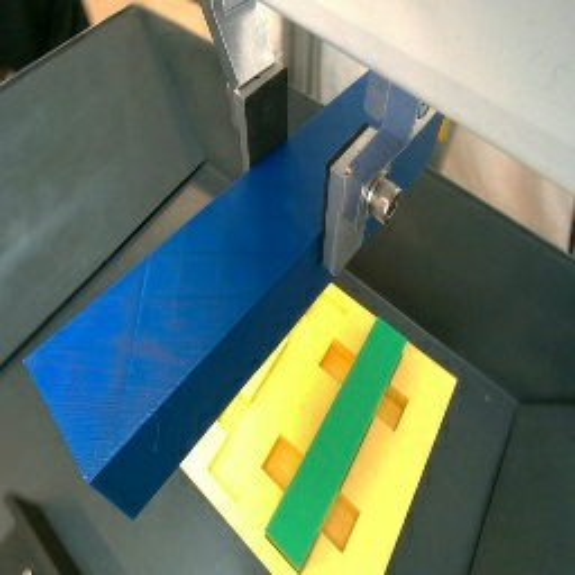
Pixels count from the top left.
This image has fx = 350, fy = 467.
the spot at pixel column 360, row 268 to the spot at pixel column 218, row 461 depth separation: 6 inches
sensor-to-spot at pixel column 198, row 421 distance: 4 inches
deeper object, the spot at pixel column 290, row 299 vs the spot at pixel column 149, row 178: the spot at pixel column 149, row 178
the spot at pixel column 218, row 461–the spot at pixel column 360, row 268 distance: 11 inches
